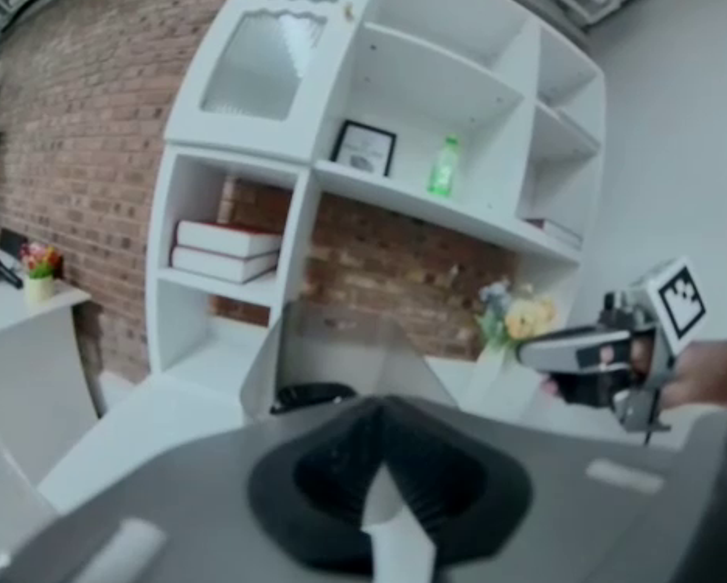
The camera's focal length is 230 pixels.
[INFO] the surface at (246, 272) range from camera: 45.8cm.
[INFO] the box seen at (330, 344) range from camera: 55.2cm.
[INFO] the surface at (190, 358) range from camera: 52.8cm.
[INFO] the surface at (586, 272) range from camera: 70.5cm.
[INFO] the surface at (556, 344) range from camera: 16.5cm.
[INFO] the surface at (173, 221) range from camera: 39.9cm.
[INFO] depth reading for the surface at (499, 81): 35.1cm.
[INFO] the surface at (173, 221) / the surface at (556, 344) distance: 63.5cm.
